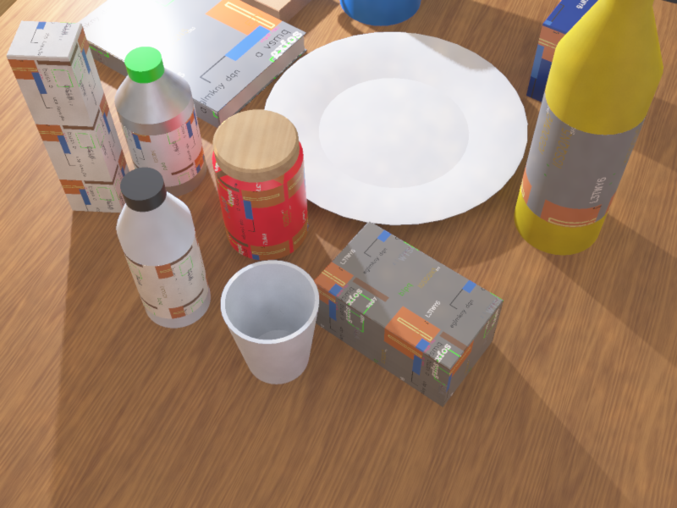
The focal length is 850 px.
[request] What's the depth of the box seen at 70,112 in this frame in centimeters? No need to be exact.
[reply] 67
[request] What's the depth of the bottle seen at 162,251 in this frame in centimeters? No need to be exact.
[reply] 61
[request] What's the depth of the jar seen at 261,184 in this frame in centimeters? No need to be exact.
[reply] 65
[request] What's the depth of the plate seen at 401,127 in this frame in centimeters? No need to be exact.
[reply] 82
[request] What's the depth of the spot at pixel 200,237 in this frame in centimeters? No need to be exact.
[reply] 75
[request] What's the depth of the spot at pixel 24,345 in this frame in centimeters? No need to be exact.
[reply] 69
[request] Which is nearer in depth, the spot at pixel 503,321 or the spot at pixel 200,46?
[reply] spot at pixel 503,321
